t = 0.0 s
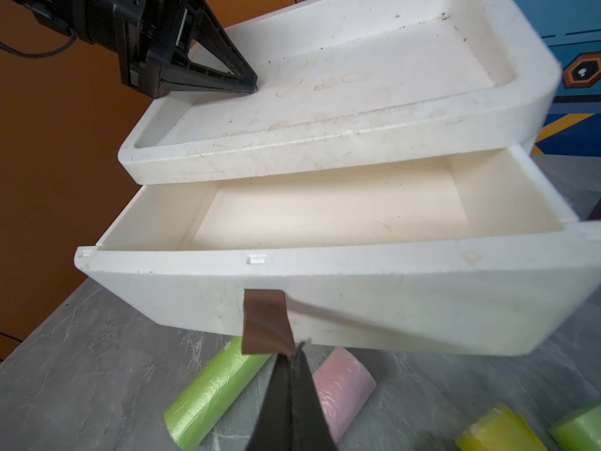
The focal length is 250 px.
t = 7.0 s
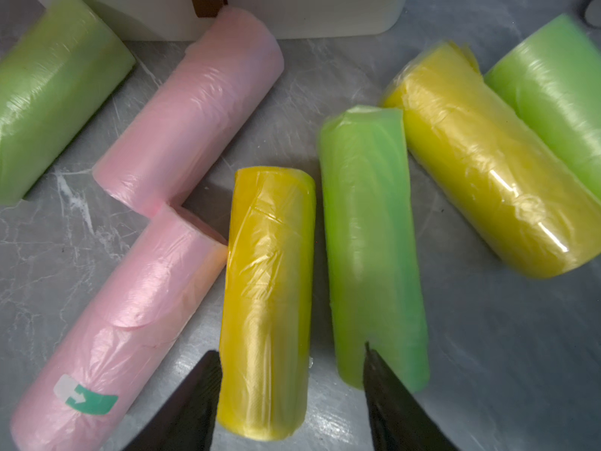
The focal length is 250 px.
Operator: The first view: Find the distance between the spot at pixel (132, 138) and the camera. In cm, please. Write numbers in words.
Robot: Twenty centimetres.
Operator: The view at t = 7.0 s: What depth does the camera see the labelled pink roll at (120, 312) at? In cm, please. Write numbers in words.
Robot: Twelve centimetres.
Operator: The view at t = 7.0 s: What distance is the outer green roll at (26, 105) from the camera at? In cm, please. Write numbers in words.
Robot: Fifteen centimetres.
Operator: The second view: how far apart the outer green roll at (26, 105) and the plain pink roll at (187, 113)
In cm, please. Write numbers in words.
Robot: Eleven centimetres.
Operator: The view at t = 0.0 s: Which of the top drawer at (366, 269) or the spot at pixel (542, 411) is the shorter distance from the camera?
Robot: The top drawer at (366, 269).
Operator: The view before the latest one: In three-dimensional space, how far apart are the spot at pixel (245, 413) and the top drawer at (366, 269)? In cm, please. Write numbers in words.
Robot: Twenty-seven centimetres.
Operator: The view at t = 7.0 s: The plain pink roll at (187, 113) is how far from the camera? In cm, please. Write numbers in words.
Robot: Fourteen centimetres.
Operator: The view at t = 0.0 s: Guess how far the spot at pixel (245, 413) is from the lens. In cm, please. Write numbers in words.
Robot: Twenty-eight centimetres.
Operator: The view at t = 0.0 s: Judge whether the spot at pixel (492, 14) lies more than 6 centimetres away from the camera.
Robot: Yes.
